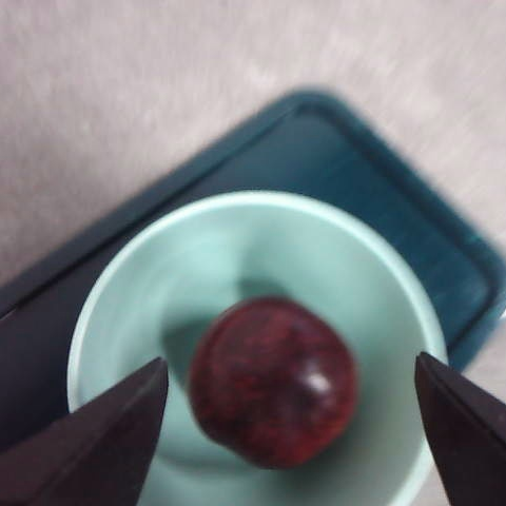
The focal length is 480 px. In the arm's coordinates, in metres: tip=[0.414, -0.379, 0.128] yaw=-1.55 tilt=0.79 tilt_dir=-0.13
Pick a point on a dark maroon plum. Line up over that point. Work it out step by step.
Dark maroon plum: pixel (273, 383)
Where the gripper would land: (282, 387)
Offset right in the image ≈ -0.003 m
Offset up in the image ≈ 0.002 m
Image right, in the arm's axes = (cos(yaw), sin(yaw)) = (cos(-1.55), sin(-1.55)) = (0.021, -1.000)
Image up, in the arm's axes = (-sin(yaw), cos(yaw)) = (1.000, 0.021)
Move = offset right × image right + offset up × image up = -0.003 × (0.021, -1.000) + 0.002 × (1.000, 0.021) = (0.002, 0.003) m
Goal = tip + move = (0.414, -0.379) + (0.002, 0.003) = (0.416, -0.376) m
Length of the move = √(0.002² + 0.003²) = 0.004 m
Already lined up (within 0.02 m)? 0.004 < 0.02, so yes
